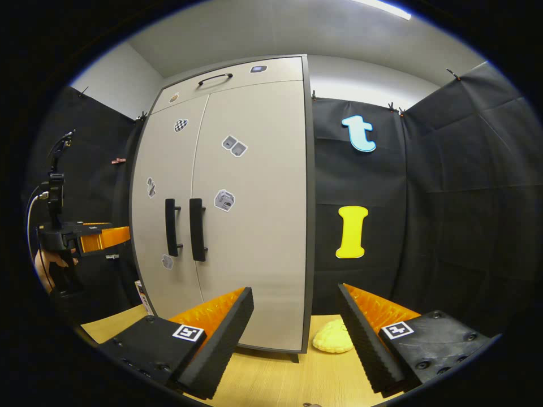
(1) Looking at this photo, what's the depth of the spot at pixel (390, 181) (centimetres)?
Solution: 84.6 centimetres
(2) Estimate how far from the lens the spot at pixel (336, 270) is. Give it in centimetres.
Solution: 87.5 centimetres
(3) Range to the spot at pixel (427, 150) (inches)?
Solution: 25.7 inches
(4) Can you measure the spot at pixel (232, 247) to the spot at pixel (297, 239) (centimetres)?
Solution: 13.7 centimetres
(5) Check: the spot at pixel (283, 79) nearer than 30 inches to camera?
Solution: yes
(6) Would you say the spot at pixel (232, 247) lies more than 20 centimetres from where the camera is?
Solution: yes
